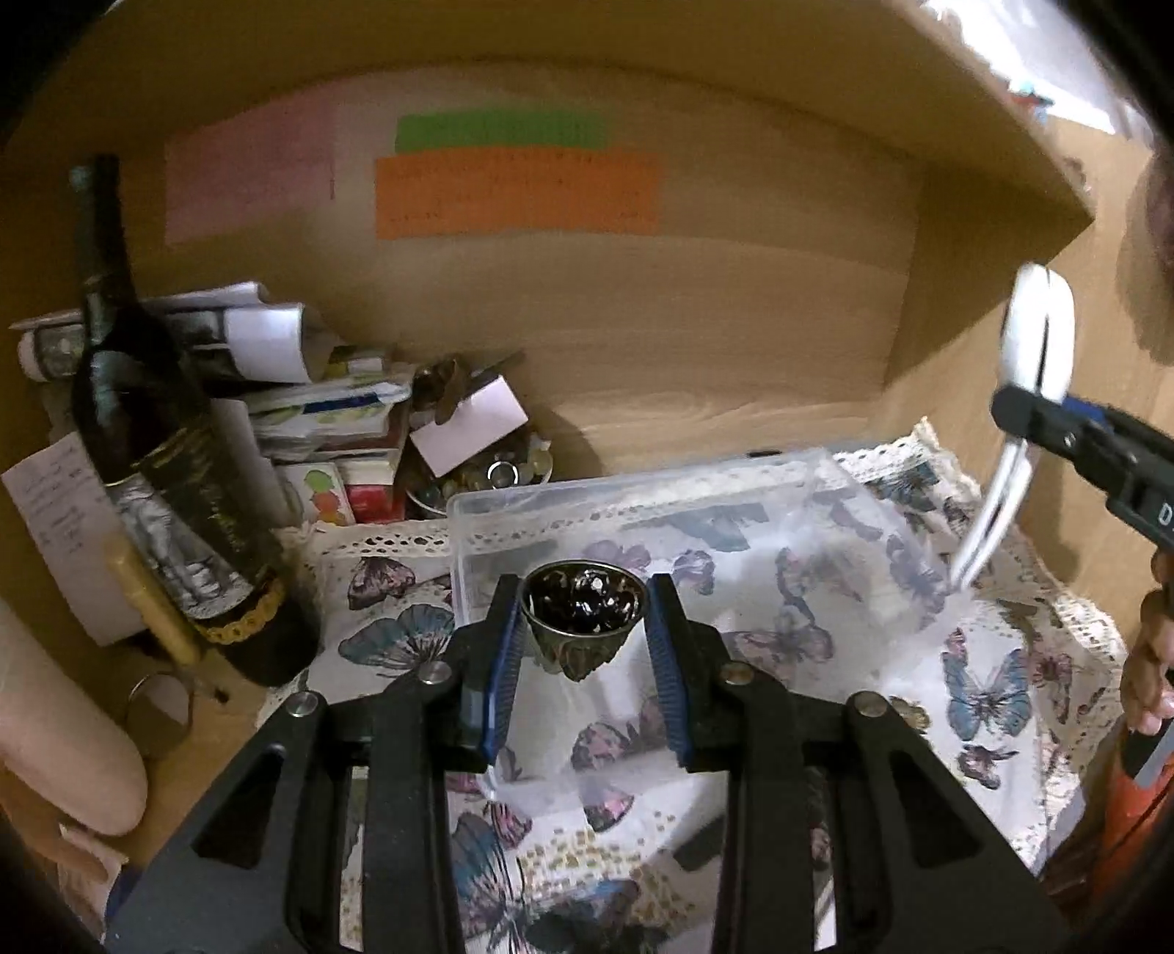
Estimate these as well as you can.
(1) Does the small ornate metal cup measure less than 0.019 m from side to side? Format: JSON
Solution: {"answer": false}
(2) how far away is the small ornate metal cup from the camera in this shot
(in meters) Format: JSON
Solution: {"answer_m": 0.121}
